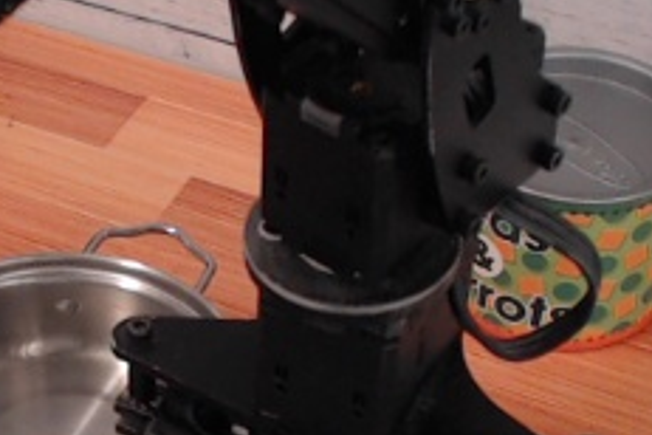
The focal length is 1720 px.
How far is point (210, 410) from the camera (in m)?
0.364
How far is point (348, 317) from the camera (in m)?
0.303
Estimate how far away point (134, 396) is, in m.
0.373
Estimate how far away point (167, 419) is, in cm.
36.5
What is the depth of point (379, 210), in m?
0.291
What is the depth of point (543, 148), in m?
0.307
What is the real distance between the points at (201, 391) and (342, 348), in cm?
4.1
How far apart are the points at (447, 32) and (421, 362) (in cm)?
9.2
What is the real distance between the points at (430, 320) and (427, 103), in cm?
7.2
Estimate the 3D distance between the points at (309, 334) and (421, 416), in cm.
3.7
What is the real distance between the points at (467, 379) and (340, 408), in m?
0.035
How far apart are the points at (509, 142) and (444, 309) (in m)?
0.053
